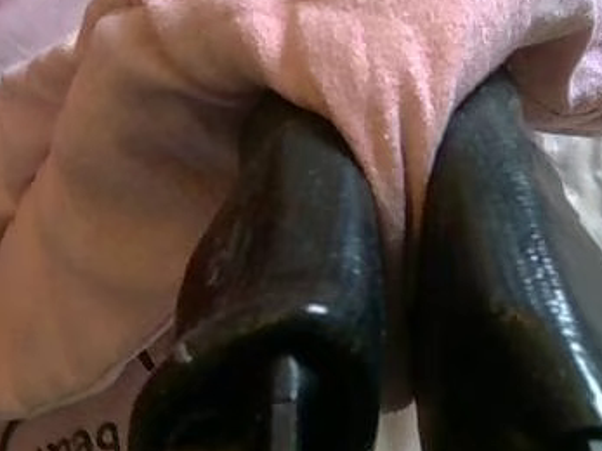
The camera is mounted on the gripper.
Say the depth of the spot at pixel (181, 94). Measure in centimetres. Just the number.

9.1

How far does the spot at pixel (37, 11) lie from the point of view of this shot? Measure in centimetres. Just the number.

41.6

Is the spot at pixel (144, 136) nearer to the camera than the spot at pixel (398, 122), or the other way round?

spot at pixel (398, 122)

Is the spot at pixel (330, 47) at less than 9.9 centimeters from the camera? (Y/N)

Y.

Estimate the distance between the camera and the spot at pixel (366, 169). Measure in centimetres. Just the number.

6.2

Say the depth of the spot at pixel (224, 59). Measure in centimetres. Just the number.

7.8

how far is it the spot at pixel (366, 169) to the spot at pixel (330, 47)
Measure in centimetres. Just the number.

1.3

